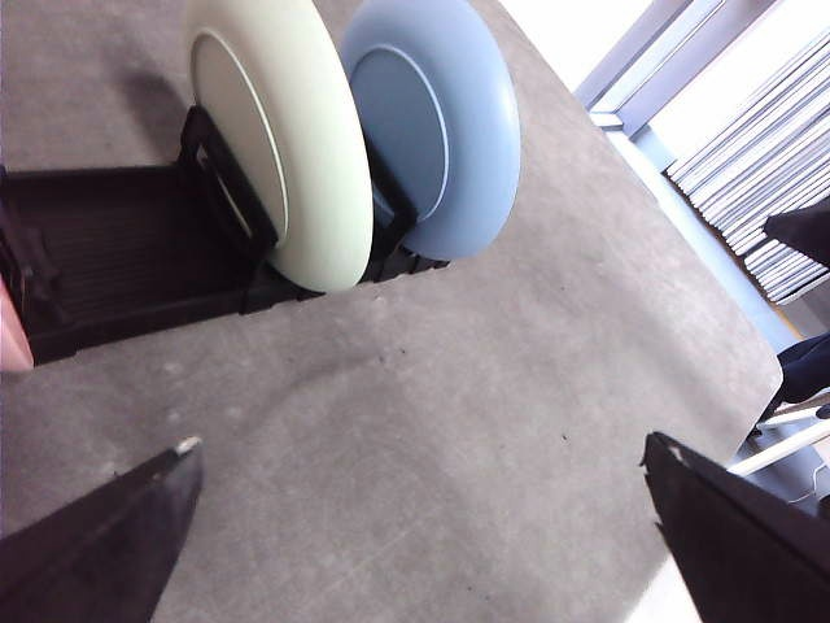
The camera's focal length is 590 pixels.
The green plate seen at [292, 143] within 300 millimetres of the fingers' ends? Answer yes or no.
yes
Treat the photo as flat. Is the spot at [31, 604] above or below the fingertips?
below
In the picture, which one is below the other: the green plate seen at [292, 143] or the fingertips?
the fingertips
